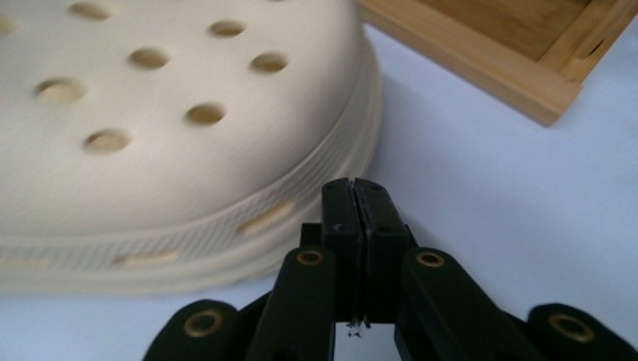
Quick one: depth of the spot at pixel (385,185)? Report lengths in mm.
Answer: Approximately 138 mm.
Quick one: depth of the spot at pixel (396,230)? Report lengths in mm.
Answer: Approximately 73 mm.
Quick one: depth of the spot at pixel (404,149)? Report lengths in mm.
Answer: Approximately 144 mm.
Quick one: depth of the spot at pixel (501,142)? Report lengths in mm.
Answer: Approximately 142 mm.
Quick one: depth of the spot at pixel (522,33)? Report lengths in mm.
Answer: Approximately 159 mm.
Quick one: depth of the spot at pixel (551,259)? Report lengths in mm.
Answer: Approximately 122 mm.
How far from the camera would you say the spot at pixel (577,230) is? Report lengths in mm.
Answer: Approximately 125 mm.
